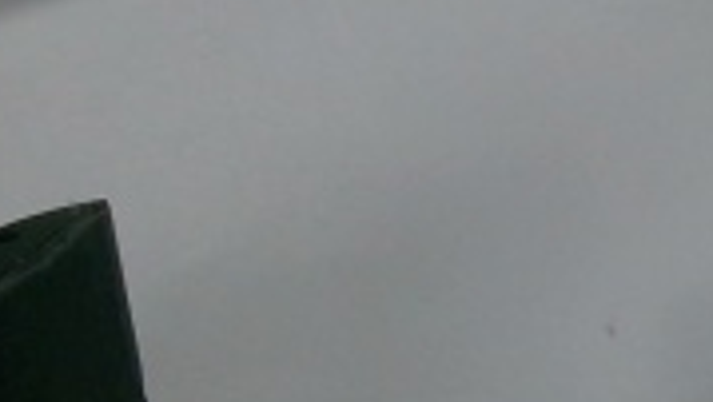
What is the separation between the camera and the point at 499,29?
8.25 inches

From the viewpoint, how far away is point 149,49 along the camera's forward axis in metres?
0.21

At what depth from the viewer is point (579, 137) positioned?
0.605 ft

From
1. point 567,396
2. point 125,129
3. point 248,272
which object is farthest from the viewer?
point 125,129

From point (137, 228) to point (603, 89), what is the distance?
4.11 inches

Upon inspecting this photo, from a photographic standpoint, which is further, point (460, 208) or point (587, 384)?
point (460, 208)

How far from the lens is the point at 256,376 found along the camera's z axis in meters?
0.15

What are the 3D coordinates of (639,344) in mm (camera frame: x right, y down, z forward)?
(51, 26, 151)

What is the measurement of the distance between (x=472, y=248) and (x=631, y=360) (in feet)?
0.12

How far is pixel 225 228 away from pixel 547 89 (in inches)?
3.06

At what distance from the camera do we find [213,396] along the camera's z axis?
0.504 feet

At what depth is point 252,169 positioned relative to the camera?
0.614 ft

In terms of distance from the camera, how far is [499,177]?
17.9 centimetres

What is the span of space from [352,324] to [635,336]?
0.171 ft

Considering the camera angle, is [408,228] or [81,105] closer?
[408,228]

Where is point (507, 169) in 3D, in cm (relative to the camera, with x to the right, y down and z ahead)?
(3.2, -0.7, 18.1)

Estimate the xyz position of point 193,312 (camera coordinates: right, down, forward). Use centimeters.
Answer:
(-2.9, 2.1, 16.5)

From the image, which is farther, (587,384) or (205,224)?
(205,224)

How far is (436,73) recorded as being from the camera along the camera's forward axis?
0.662ft

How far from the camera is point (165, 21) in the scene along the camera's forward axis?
0.725 feet

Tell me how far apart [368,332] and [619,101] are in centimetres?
8.0

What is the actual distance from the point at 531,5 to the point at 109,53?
101 millimetres

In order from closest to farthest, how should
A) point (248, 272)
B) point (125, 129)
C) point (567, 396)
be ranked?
point (567, 396)
point (248, 272)
point (125, 129)
